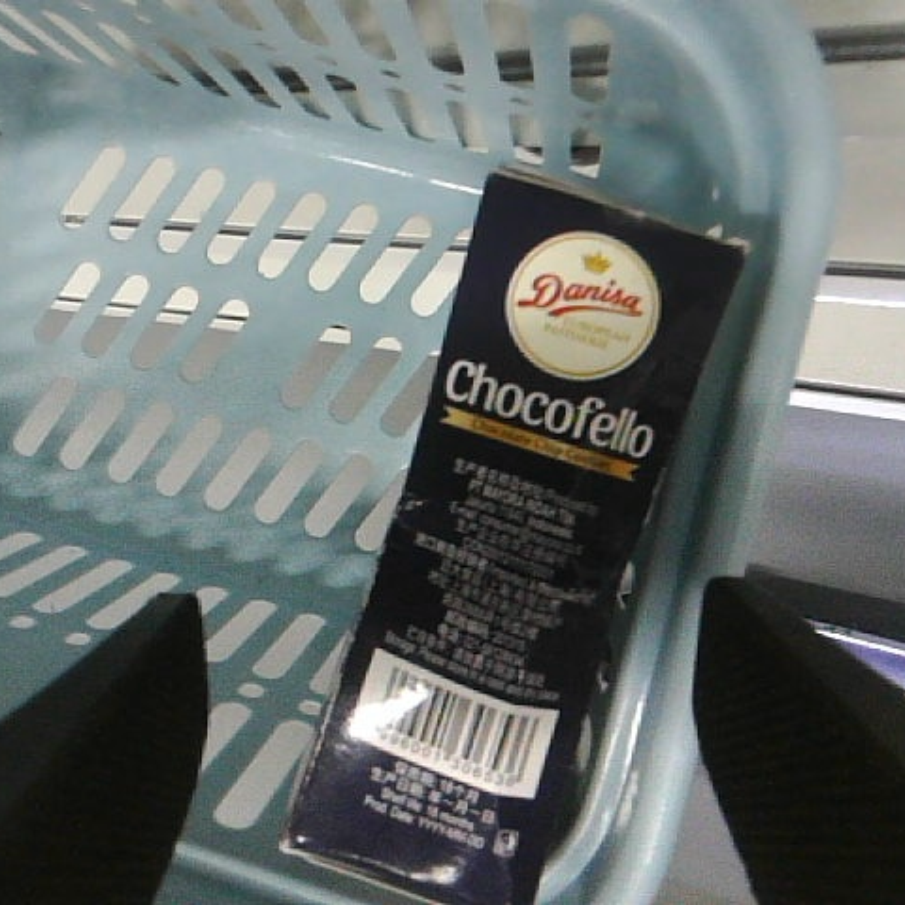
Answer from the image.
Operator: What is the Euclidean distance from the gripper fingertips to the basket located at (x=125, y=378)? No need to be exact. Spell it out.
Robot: twenty-three centimetres
